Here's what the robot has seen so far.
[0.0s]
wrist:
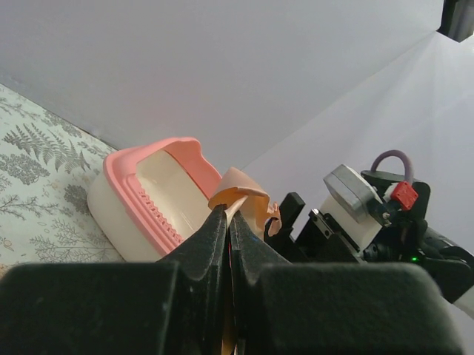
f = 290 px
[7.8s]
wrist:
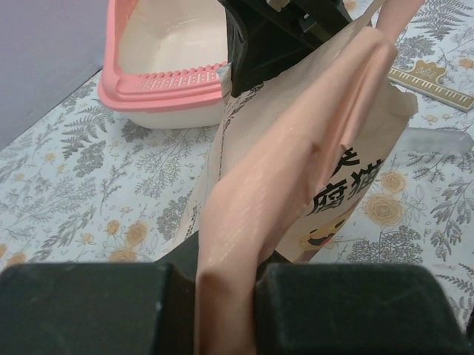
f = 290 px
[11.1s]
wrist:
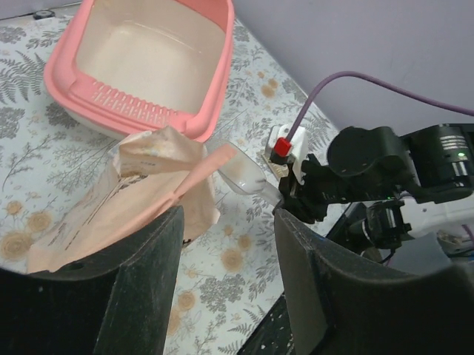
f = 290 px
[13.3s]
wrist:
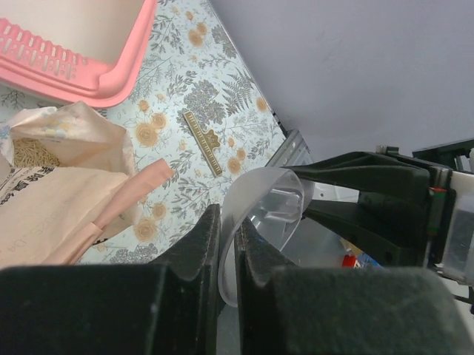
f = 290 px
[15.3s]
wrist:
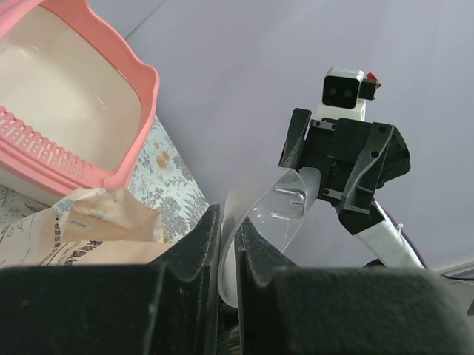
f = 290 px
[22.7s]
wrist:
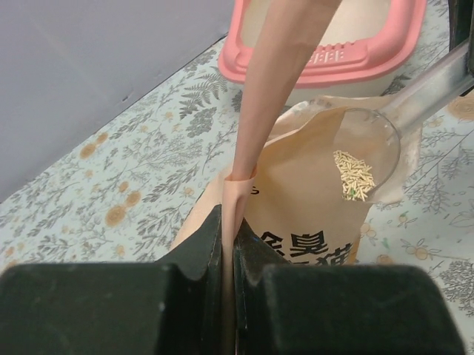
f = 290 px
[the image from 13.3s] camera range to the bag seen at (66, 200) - 21.4cm.
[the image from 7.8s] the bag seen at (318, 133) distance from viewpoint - 9.7cm.
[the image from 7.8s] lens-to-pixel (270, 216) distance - 8.6cm.
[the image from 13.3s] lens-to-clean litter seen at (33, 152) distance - 33.0cm.
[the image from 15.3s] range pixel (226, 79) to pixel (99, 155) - 42.2cm.
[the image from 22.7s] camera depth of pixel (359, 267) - 3.4cm.
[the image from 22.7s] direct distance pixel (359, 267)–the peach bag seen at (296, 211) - 11.1cm.
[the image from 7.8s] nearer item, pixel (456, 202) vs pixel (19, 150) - Pixel (456, 202).
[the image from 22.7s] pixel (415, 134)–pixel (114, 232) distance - 43.6cm.
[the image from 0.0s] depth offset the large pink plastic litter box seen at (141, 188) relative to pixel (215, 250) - 36.4cm.
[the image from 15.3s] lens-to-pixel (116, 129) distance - 63.4cm.
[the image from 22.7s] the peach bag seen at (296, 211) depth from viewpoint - 14.3cm.
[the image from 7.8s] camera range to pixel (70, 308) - 3.0cm.
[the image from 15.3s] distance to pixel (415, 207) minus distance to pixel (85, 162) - 34.6cm.
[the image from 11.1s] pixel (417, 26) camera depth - 61.1cm.
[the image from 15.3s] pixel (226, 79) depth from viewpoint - 82.5cm.
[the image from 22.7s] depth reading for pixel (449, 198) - 32.3cm.
